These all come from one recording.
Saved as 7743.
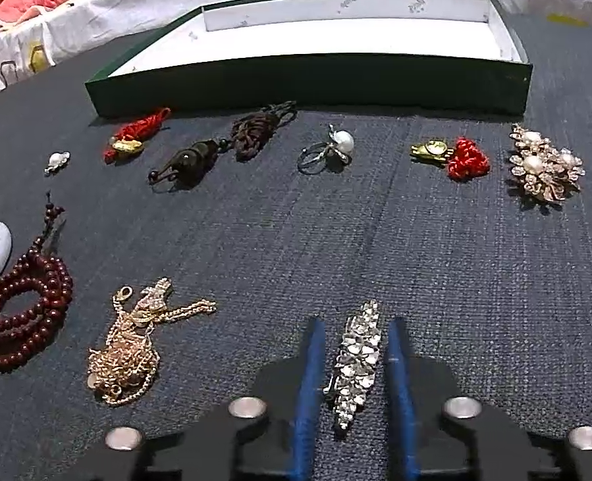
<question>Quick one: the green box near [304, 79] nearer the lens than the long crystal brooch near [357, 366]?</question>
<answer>No.</answer>
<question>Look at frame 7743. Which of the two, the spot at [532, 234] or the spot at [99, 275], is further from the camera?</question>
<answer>The spot at [99, 275].</answer>
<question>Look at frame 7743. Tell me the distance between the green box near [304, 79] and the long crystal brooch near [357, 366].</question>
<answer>18.0 centimeters.</answer>
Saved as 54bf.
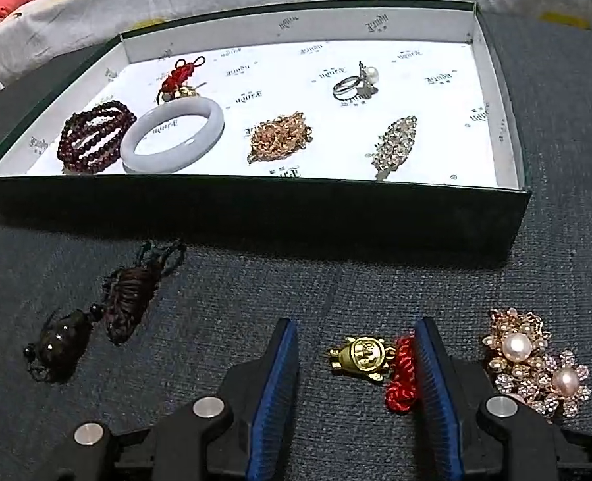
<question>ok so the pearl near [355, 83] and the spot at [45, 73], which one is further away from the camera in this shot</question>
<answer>The spot at [45, 73].</answer>
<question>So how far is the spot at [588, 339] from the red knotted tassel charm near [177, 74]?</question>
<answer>28.8 centimeters.</answer>
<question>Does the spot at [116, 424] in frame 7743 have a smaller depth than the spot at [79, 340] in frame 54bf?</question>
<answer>Yes.</answer>
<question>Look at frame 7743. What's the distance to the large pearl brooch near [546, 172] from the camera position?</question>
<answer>15.6 centimeters.</answer>
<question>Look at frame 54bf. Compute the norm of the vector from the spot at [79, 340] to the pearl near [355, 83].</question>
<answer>21.7 centimeters.</answer>
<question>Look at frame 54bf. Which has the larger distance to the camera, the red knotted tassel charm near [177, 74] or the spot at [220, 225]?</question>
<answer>The red knotted tassel charm near [177, 74].</answer>
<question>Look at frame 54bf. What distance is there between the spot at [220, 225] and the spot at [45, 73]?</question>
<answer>54.5 centimeters.</answer>
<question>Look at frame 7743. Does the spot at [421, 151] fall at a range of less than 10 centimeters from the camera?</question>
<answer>No.</answer>
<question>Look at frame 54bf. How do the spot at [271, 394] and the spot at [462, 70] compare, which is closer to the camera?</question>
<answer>The spot at [271, 394].</answer>
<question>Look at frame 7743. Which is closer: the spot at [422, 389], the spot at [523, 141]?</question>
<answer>The spot at [422, 389].</answer>
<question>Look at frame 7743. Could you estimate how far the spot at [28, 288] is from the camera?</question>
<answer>17.9 centimeters.</answer>
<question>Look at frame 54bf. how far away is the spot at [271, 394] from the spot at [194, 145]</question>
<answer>16.5 centimeters.</answer>
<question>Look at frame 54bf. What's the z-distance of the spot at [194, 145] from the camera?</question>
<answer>21.9 centimeters.</answer>
